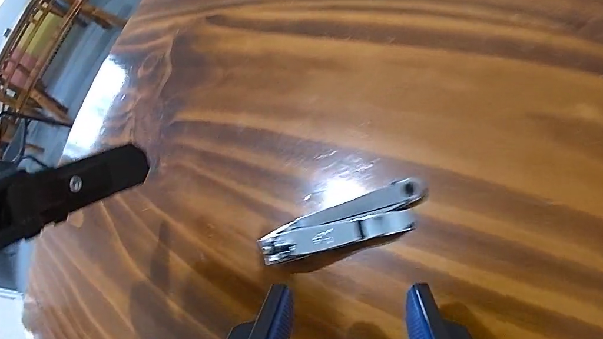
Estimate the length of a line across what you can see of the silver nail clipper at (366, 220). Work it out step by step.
Actual span: about 7.8 cm
Edges: (263, 259), (423, 199)
Span in pixels = sqrt((423 - 263)^2 + (259 - 199)^2) = 171 px
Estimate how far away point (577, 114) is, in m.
0.13
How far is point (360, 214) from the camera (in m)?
0.15
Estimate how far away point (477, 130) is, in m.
0.14
